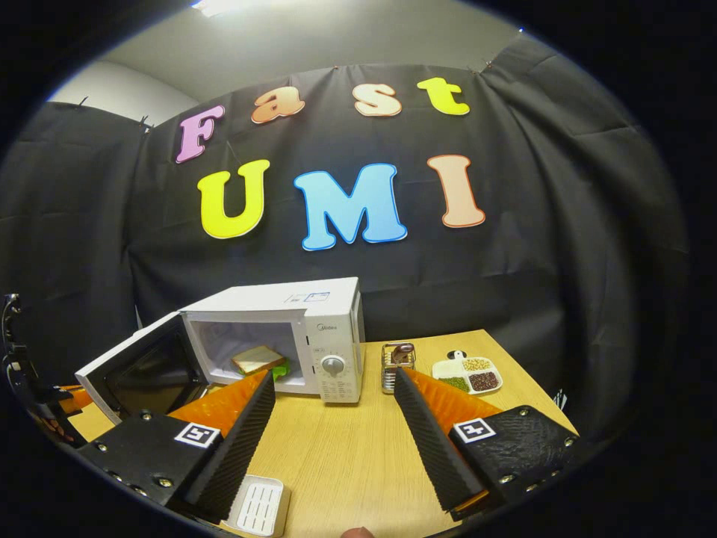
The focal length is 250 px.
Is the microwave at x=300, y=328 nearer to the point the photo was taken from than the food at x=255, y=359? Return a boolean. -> true
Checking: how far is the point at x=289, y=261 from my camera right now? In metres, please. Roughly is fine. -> about 0.80 metres
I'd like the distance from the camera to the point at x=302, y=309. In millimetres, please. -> about 427 millimetres
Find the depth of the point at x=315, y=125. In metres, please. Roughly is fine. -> about 0.75 metres
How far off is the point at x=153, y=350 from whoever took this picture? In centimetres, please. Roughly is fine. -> about 32 centimetres
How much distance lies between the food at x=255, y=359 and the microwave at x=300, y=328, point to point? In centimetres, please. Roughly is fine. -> about 20 centimetres
